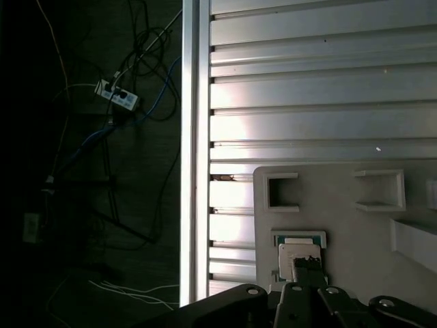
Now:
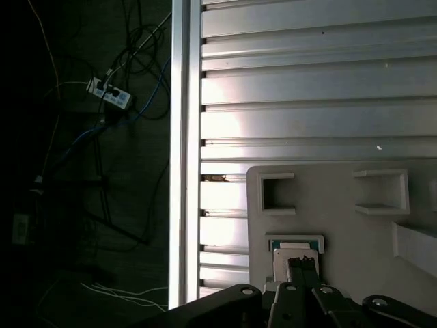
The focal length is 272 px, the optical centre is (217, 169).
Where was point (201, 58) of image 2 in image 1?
[210, 65]
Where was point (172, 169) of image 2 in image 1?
[183, 169]
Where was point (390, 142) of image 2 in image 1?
[388, 144]
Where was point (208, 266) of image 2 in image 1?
[217, 260]
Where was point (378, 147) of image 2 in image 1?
[377, 148]
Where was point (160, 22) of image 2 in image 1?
[167, 25]
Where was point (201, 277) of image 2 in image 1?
[210, 271]
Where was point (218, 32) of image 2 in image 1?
[226, 40]
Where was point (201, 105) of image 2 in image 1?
[210, 109]
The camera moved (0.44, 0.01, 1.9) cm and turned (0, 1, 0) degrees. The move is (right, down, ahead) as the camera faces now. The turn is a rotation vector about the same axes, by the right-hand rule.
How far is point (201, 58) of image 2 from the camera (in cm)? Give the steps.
Match in image 1: (210, 65)
Lens distortion: small
Corrected for the turn = (210, 65) rotated by (0, -1, 0) degrees = (205, 65)
Parallax in y = 65 - 58 = 7 px, too small to triangulate
Depth by eye ≈ 31.0 cm
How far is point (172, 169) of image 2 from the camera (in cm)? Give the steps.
Match in image 1: (183, 169)
Lens distortion: small
Corrected for the turn = (183, 169) rotated by (0, -1, 0) degrees = (178, 169)
Parallax in x = 178 - 172 = 6 px, too small to triangulate
Depth by eye ≈ 30.7 cm
